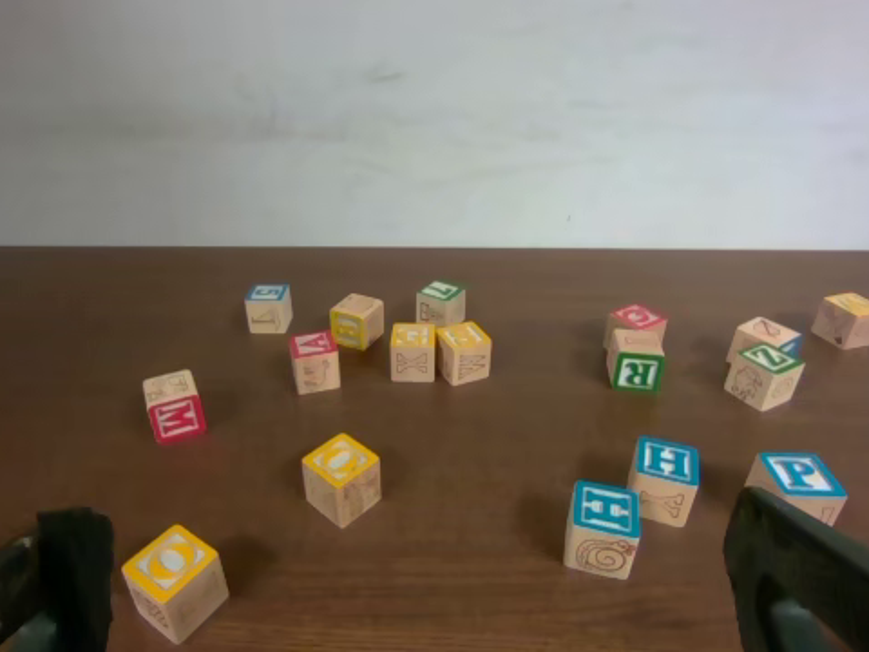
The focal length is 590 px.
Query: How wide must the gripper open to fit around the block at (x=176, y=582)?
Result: 3.9 centimetres
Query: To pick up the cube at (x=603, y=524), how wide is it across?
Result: 3.2 centimetres
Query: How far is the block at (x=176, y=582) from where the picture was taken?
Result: 24.5 centimetres
